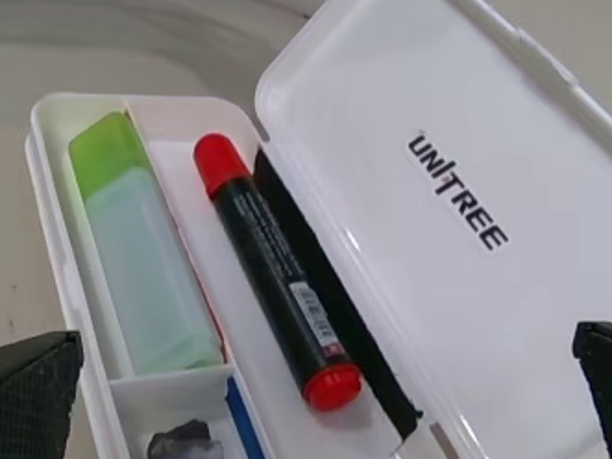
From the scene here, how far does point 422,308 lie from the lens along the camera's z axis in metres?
0.254

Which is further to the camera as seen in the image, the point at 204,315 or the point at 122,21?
the point at 122,21

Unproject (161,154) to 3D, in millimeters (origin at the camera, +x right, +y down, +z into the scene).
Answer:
(-60, -31, 305)

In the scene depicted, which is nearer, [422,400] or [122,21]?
[422,400]

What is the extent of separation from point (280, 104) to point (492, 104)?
0.094 metres

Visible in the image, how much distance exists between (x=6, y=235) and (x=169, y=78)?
0.129m

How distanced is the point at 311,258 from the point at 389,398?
6.0cm

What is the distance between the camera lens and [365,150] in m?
0.289

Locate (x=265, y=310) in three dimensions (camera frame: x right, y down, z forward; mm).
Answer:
(-14, 27, 244)

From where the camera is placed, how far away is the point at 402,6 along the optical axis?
0.977ft

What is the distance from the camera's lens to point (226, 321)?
9.40 inches

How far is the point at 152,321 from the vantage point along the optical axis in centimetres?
22.1

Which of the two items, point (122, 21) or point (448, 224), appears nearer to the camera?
point (448, 224)

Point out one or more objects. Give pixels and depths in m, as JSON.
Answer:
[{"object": "light-green marker", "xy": [143, 245], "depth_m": 0.237}, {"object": "red marker", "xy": [280, 272], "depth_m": 0.246}]

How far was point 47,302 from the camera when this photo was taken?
238mm

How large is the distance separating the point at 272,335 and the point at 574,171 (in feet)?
0.359

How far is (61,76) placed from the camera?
1.088ft

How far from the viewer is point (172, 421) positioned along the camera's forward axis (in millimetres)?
210
